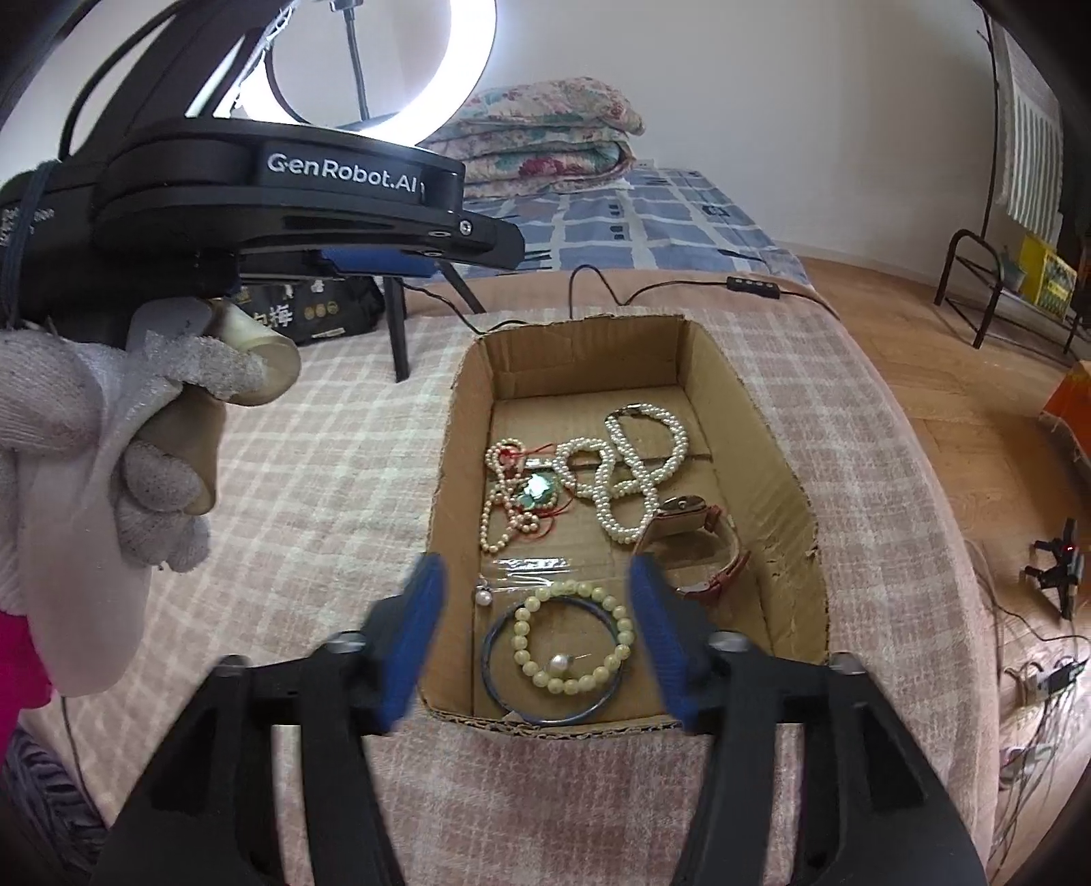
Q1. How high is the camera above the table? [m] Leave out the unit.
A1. 0.215

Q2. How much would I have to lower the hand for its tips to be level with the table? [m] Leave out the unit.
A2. 0.096

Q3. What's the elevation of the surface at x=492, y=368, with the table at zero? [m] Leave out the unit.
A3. 0.032

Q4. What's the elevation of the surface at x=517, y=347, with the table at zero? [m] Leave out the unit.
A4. 0.046

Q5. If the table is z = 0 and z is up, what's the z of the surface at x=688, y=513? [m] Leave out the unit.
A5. 0.025

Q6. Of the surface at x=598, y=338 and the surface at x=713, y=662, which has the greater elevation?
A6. surface at x=713, y=662

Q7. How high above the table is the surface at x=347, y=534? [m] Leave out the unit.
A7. 0.000

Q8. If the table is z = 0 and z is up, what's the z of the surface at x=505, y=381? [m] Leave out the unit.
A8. 0.019

